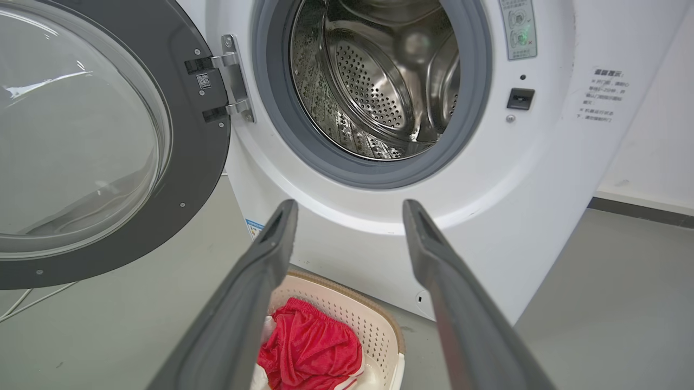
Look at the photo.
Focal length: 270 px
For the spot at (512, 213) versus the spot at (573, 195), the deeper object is the spot at (512, 213).
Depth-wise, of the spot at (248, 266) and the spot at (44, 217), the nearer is the spot at (248, 266).
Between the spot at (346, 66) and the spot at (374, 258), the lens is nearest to the spot at (374, 258).
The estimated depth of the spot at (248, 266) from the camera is 79 millimeters.
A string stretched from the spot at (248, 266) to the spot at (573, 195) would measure 364 millimeters.
